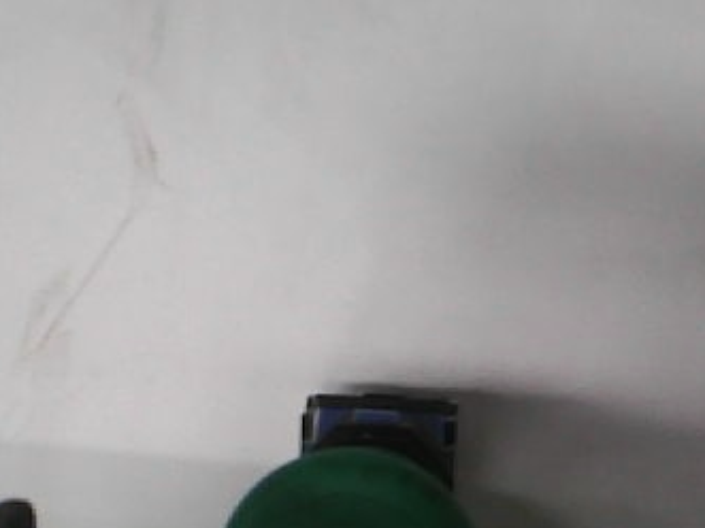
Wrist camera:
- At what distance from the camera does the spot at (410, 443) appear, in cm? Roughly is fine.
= 19
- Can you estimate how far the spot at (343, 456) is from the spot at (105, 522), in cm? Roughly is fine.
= 10
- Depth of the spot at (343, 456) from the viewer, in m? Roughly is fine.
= 0.15
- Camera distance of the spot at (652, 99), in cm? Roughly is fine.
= 22
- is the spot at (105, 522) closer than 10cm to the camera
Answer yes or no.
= No
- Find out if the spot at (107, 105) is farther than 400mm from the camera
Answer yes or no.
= No
